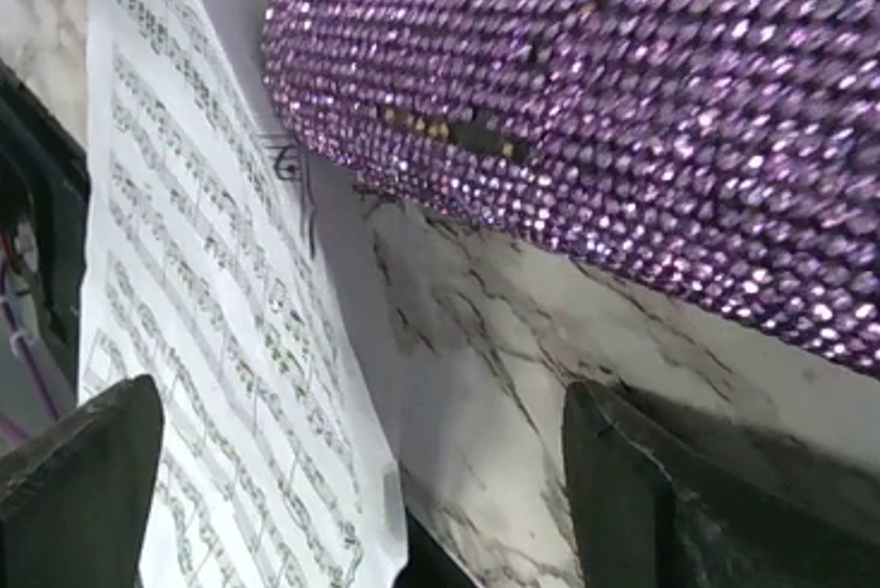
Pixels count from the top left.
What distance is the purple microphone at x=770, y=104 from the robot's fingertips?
approximately 8.8 cm
